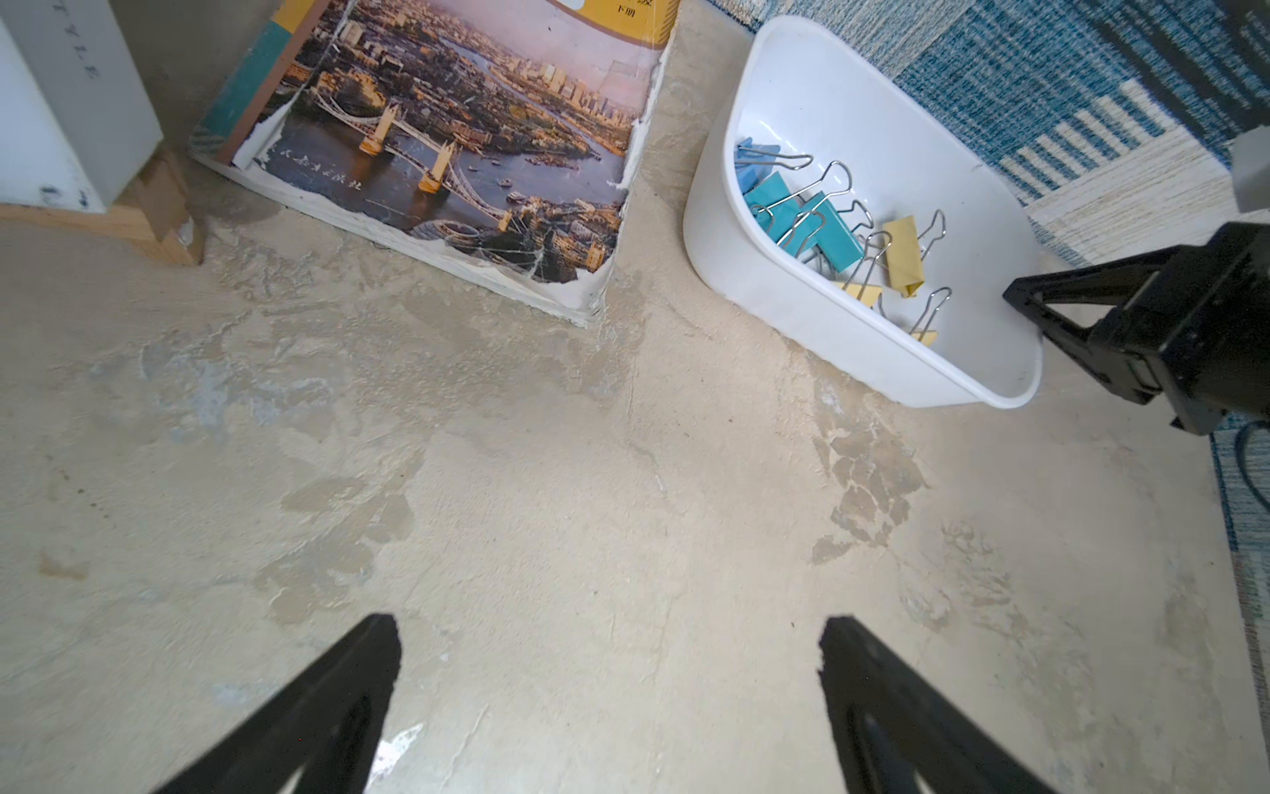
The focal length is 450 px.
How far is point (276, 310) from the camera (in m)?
0.186
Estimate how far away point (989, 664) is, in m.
0.292
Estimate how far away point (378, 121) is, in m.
0.203
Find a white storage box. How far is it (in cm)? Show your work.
Pixel: (817, 103)
Opposite edges: (810, 349), (947, 132)
Size in the image = sqrt((947 - 810)^2 + (349 - 132)^2) = 257 px
Actual size ≈ 16.3 cm
Distance = focal length * actual size / size in the image = 450 * 16.3 / 257 = 28.5 cm
